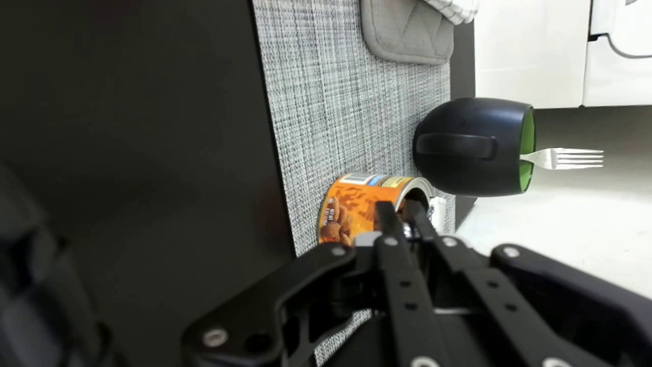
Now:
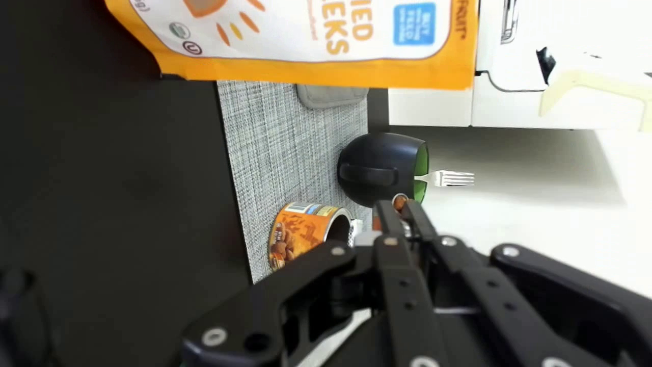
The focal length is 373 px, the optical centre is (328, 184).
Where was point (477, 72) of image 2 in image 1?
[591, 36]
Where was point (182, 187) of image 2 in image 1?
[197, 125]
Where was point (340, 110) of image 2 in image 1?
[417, 71]
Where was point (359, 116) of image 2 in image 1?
[441, 85]
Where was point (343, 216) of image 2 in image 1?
[419, 190]
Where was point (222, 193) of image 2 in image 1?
[258, 146]
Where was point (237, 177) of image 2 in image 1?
[279, 127]
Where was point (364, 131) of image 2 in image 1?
[447, 105]
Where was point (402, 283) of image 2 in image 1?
on the gripper
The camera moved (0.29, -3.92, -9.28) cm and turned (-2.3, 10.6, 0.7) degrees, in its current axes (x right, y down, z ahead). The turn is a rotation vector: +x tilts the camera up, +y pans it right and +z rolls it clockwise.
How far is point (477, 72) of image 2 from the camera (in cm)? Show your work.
Match in image 1: (591, 36)
Lens distortion: small
Corrected for the turn = (591, 36) rotated by (2.3, -10.6, -0.7) degrees = (500, 32)
Parallax in y = 32 - 72 = -40 px
Pixels from centre = 32 - 184 = -152 px
Depth = (focal length × move down - pixels from centre × move ahead) / parallax = (373 × (-3.92) - (-152) × (-9.28)) / (-40) = (-1462.16 - 1410.56) / (-40) = -2872.72 / (-40) = 71.8 cm
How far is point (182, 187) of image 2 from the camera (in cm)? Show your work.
Match in image 1: (197, 125)
Lens distortion: small
Corrected for the turn = (197, 125) rotated by (2.3, -10.6, -0.7) degrees = (111, 106)
Parallax in y = 106 - 187 = -81 px
Pixels from centre = 106 - 184 = -78 px
Depth = (focal length × move down - pixels from centre × move ahead) / parallax = (373 × (-3.92) - (-78) × (-9.28)) / (-81) = (-1462.16 - 723.84) / (-81) = -2186 / (-81) = 27.0 cm
